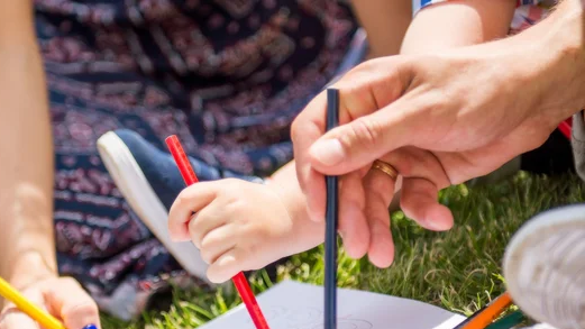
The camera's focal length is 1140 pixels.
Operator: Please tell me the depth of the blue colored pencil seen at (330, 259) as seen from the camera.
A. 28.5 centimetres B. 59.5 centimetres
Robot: B.
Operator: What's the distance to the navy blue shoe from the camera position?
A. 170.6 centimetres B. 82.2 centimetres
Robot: B.
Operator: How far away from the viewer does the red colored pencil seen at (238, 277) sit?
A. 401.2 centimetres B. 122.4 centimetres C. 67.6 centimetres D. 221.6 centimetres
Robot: C.
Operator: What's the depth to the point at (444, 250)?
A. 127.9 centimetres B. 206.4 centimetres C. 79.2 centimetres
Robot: C.
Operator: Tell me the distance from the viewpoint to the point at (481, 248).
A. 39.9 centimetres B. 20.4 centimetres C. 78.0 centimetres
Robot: C.
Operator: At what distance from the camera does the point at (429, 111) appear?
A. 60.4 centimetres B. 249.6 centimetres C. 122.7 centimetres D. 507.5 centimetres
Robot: A.
